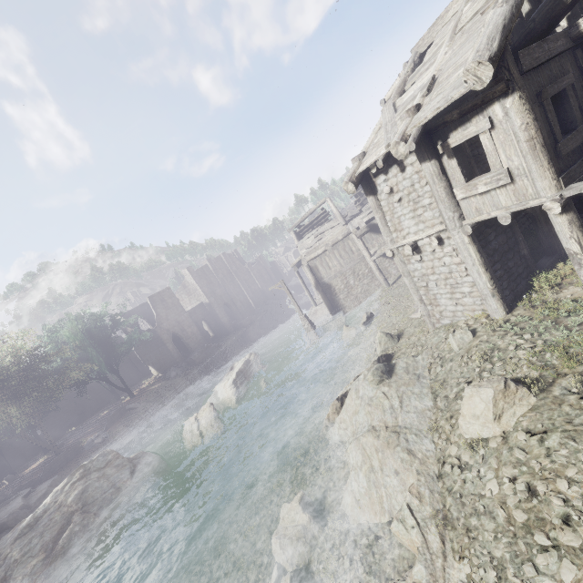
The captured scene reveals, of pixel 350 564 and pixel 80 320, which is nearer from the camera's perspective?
pixel 350 564

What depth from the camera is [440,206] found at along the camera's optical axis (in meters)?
8.27

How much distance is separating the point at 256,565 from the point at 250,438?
7432mm

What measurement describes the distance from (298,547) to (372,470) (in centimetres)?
267

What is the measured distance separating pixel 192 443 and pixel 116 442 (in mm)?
11663

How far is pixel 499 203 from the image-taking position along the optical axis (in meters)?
7.21

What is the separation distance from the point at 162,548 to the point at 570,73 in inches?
761

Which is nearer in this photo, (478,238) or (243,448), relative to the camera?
(478,238)

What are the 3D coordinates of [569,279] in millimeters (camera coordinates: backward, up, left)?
(-8227, 347, -7854)

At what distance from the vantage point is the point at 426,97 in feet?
25.4

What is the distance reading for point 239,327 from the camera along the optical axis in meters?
49.2

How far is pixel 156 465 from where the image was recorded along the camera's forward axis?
54.2 feet

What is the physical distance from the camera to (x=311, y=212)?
95.3ft

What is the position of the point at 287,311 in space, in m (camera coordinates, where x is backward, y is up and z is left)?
(-46.69, -3.28, 0.66)

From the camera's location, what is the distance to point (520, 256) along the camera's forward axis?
8930mm

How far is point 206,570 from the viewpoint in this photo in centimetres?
898

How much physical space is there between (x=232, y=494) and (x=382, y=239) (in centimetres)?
2032

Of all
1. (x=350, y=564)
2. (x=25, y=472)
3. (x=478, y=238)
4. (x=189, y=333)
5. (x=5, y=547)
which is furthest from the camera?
(x=189, y=333)

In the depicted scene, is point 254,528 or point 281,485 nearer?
point 254,528

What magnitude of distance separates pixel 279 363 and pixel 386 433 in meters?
17.3

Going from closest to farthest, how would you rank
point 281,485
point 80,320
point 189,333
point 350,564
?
1. point 350,564
2. point 281,485
3. point 80,320
4. point 189,333

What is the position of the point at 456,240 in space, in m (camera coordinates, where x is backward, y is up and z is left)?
(-8.36, 1.48, -4.74)

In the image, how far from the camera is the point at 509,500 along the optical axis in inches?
177
